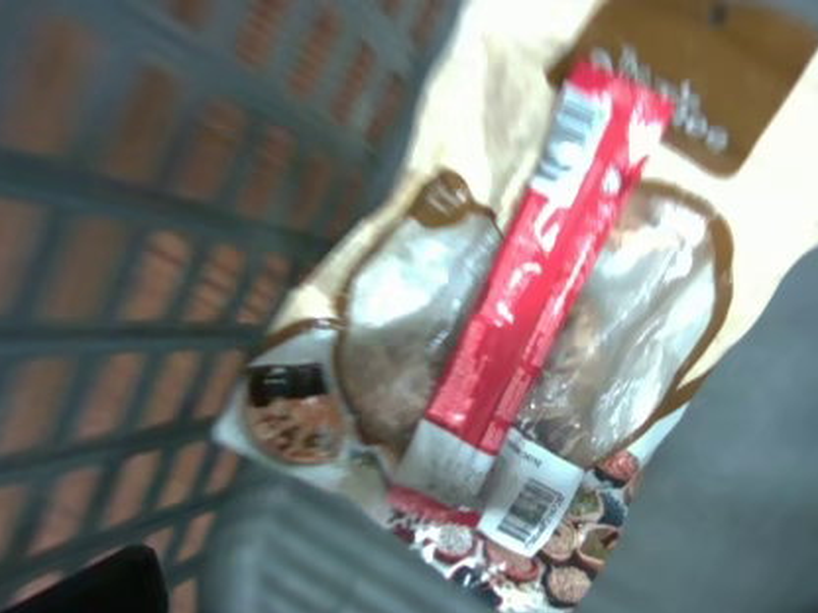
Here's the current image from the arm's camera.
Sorting the image centre and the barcode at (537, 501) by x ascending, which comes first, the object or the centre?
Answer:
the centre
If the thin red plastic stick packet at (612, 116) were pushed a little toward the right edge of the frame, would it get farther from the centre?
Answer:
yes
If a hook dragged the barcode horizontally until it reached the nearer side edge of the picture, would it move left or right?
Answer:
right
